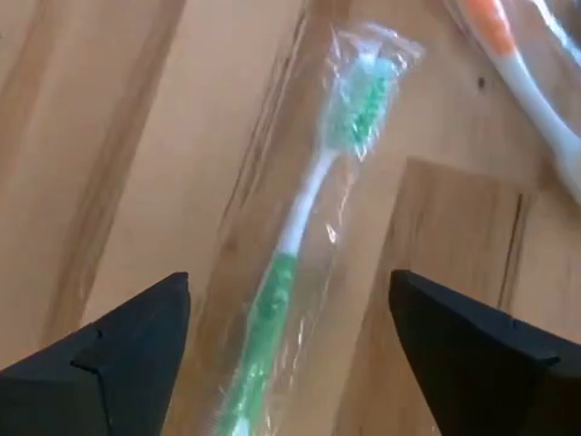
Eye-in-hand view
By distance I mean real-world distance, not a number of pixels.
(1) What distance separates the point at [166, 90] from the point at [242, 195]? No need to be exact. Tell me briefly.
Solution: Looks like 5 centimetres.
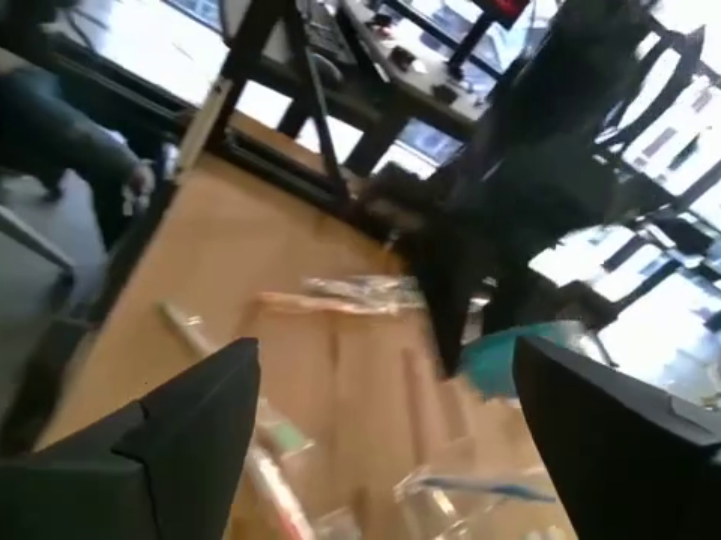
(2) What distance separates the point at [65, 75] from the point at [48, 171]? No need to be exact. Tell me briefly.
Solution: Looks like 48 centimetres.
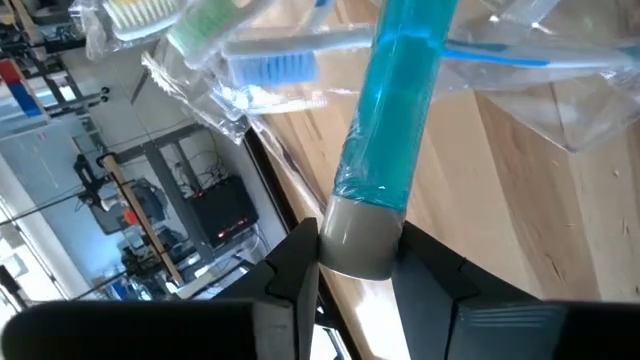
(3) What distance separates the point at [497, 283] from the point at [469, 99]? No need to be exact. Tell me briefly.
Solution: Looks like 18 centimetres.
